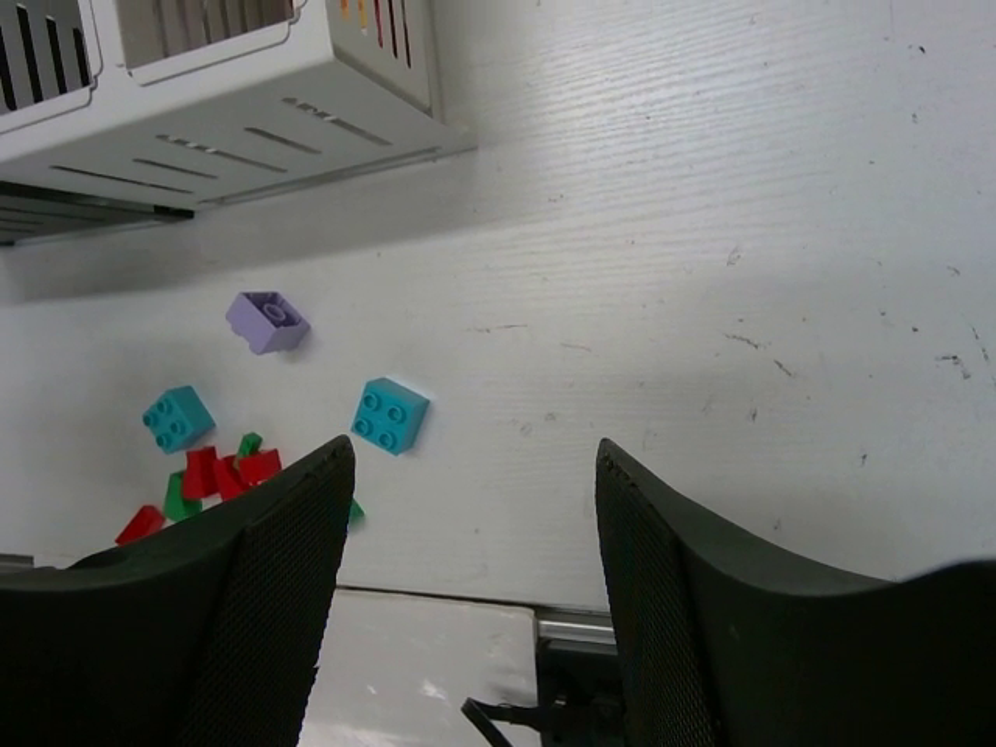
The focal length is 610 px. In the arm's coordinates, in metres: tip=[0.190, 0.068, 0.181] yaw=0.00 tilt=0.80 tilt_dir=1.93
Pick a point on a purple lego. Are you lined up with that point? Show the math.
Purple lego: at (268, 321)
Spot straight below the gripper: (602, 369)
Error right in the image ≈ -0.181 m
Error up in the image ≈ 0.021 m
Image right, in the arm's axes = (cos(yaw), sin(yaw)) = (cos(0.00), sin(0.00)) = (1.000, 0.000)
Image up, in the arm's axes = (-sin(yaw), cos(yaw)) = (0.000, 1.000)
Move = error right * image right + error up * image up = -0.181 * (1.000, 0.000) + 0.021 * (0.000, 1.000) = (-0.181, 0.021) m
Target = tip + move = (0.190, 0.068) + (-0.181, 0.021) = (0.009, 0.089) m
Distance to move = sqrt((-0.181)^2 + 0.021^2) = 0.182 m
Lined up (within 0.02 m)? 0.182 >= 0.02, so no
